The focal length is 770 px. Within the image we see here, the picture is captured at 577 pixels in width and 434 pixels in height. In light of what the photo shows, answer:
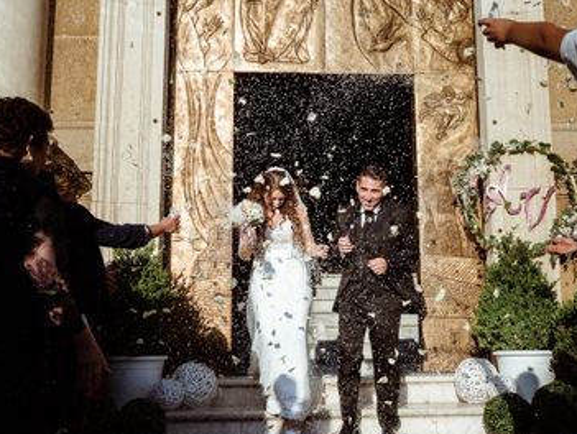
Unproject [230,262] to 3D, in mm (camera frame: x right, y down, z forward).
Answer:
(-625, 497, 8538)

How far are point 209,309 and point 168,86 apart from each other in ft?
8.31

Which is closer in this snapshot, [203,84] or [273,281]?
[273,281]

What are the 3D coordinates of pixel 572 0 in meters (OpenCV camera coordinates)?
(3.27, -2.49, 8.68)

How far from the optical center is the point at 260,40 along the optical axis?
29.3 ft

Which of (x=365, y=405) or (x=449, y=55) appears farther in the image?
(x=449, y=55)

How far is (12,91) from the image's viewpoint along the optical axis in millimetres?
7750

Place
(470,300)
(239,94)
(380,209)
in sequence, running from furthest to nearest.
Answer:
1. (239,94)
2. (470,300)
3. (380,209)

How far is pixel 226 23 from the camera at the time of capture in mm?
8946

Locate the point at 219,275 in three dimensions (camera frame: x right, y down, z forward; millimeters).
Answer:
(-742, 633, 8436)

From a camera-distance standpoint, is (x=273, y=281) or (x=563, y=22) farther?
(x=563, y=22)

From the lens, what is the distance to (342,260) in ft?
21.2

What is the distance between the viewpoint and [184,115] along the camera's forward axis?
8729 mm

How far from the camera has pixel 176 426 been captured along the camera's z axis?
623 centimetres

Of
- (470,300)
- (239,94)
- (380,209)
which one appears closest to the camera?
(380,209)

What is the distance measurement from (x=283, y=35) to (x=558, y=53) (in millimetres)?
6651

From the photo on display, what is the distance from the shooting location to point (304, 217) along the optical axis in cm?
688

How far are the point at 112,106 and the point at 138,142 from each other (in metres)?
0.46

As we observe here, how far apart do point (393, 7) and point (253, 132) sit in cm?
585

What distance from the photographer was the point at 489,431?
5.98 metres

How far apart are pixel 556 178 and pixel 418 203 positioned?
1.59m

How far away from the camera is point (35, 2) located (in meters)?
8.09

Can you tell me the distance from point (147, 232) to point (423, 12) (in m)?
5.13
